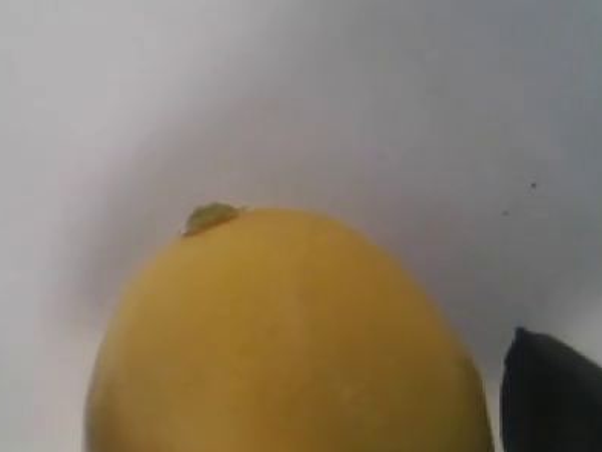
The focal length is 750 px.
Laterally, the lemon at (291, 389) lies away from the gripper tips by 0.2 in right.
